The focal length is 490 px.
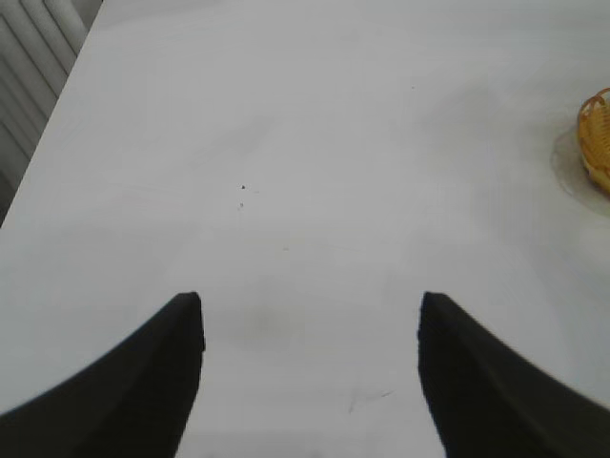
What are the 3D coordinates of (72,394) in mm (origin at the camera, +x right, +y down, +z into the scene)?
(-37, 28, 77)

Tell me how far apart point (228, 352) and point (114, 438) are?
27.7 centimetres

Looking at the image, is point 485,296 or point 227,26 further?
point 227,26

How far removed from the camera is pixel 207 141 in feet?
1.493

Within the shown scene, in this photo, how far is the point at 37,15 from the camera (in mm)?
589

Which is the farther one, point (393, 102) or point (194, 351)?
point (393, 102)

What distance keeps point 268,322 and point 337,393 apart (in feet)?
0.226

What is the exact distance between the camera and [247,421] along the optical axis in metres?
0.316

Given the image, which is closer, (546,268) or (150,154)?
(546,268)

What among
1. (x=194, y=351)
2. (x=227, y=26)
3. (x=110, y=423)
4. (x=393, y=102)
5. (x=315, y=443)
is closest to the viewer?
(x=110, y=423)

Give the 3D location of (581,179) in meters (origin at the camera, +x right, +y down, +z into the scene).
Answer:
(0.231, -0.031, 0.423)

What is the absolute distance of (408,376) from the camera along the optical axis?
330 mm

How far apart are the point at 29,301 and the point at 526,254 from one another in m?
0.375

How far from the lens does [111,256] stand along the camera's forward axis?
15.20 inches

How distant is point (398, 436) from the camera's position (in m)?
0.309

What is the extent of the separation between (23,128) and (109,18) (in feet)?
0.601

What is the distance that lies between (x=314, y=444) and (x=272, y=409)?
1.33 inches

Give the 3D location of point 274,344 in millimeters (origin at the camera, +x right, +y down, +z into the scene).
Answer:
(-25, 90, 344)

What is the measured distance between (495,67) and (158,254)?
14.93 inches

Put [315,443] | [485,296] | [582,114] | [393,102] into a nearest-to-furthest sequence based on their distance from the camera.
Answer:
[315,443], [485,296], [582,114], [393,102]

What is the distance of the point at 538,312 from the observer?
355 mm

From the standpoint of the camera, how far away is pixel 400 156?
441 mm

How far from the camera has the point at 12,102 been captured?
0.604 m
